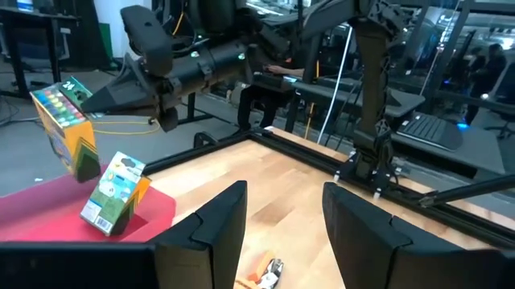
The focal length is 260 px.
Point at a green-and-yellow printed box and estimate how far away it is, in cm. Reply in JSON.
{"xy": [58, 99], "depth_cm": 28.6}
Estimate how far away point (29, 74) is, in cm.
326.2
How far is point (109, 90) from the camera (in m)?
0.290
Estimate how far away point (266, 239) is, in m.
0.460
